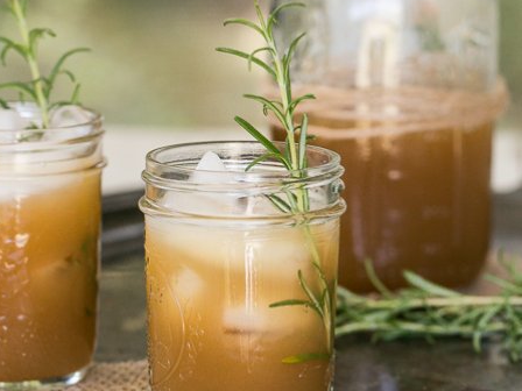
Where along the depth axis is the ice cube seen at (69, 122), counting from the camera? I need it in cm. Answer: I'd estimate 85.7 centimetres.
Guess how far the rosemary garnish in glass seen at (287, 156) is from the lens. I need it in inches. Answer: About 30.8 inches.
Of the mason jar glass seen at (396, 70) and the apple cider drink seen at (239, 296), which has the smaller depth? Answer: It looks like the apple cider drink is nearer.
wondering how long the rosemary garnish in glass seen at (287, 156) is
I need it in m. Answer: Roughly 0.139 metres.
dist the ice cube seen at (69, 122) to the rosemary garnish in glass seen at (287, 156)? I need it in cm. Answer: Somewhere around 11.8 centimetres.
